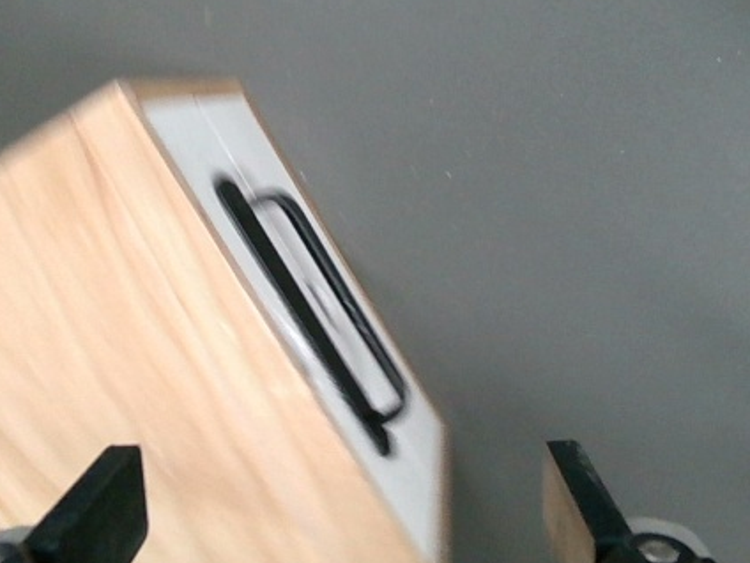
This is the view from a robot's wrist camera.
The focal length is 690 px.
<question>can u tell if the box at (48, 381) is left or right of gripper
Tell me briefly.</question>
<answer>I'm going with left.</answer>
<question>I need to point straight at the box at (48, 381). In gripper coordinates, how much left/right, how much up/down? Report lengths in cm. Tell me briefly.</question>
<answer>You'd move 18.6 cm left and 4.5 cm down.</answer>
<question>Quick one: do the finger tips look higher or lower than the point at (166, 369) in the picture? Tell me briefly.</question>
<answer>The finger tips are lower in the picture.</answer>
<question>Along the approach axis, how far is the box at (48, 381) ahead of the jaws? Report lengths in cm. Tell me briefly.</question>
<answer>Approx. 22.3 cm.</answer>
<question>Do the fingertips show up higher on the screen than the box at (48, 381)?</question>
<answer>No.</answer>
